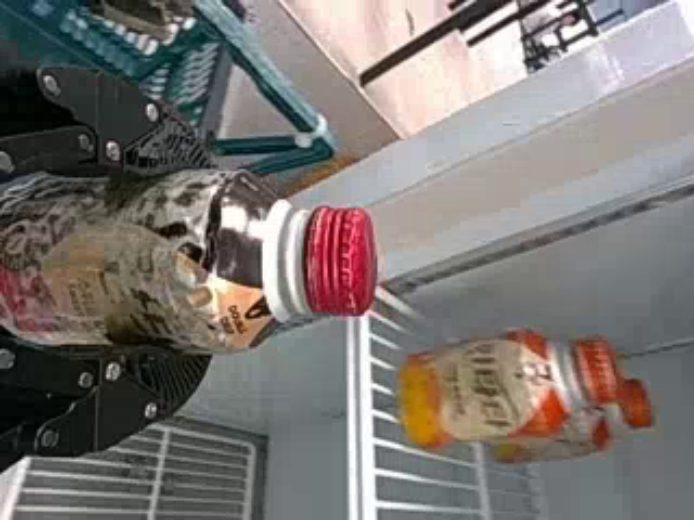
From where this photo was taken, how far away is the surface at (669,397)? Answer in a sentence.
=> The depth is 18.1 inches.
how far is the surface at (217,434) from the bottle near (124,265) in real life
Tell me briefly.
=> Around 25.2 inches.
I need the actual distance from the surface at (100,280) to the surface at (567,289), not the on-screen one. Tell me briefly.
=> ~12.8 inches
